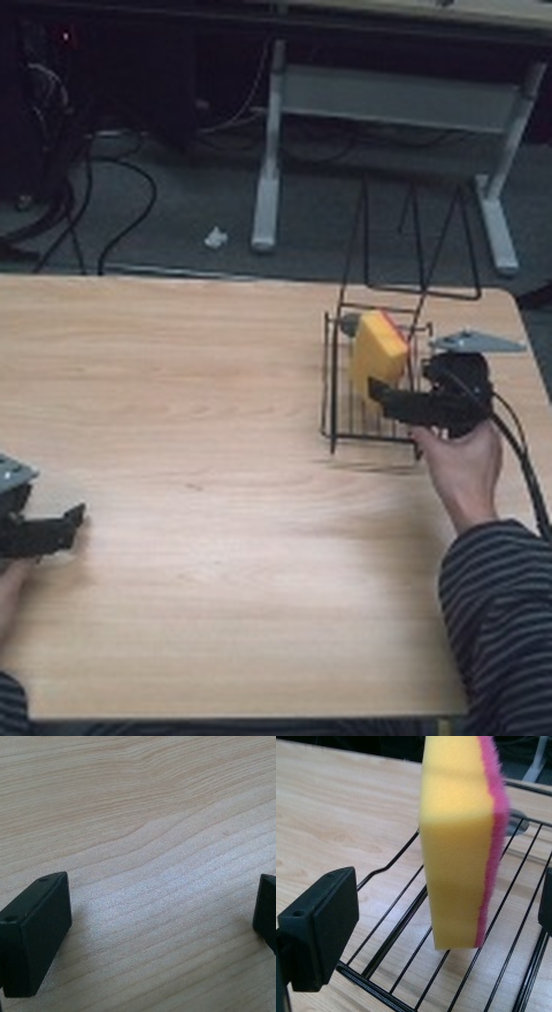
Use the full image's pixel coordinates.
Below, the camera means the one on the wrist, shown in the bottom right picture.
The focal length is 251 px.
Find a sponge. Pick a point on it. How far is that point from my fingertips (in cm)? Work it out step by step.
Where the fingertips would meet: pixel (448, 888), depth ≈ 11.2 cm
Sponge: pixel (456, 851), depth ≈ 8.9 cm
Forward = object depth - fingertip depth = 8.9 - 11.2 = -2.3 cm
Right of the fingertips ≈ 0.1 cm
Down from the fingertips ≈ -1.4 cm
Straight-line distance = sqrt(forward^2 + right^2 + down^2) = sqrt((-2.3)^2 + 0.1^2 + (-1.4)^2) = 2.7 cm
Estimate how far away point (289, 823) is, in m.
0.321
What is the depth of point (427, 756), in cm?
10.6
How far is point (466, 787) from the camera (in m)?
0.087
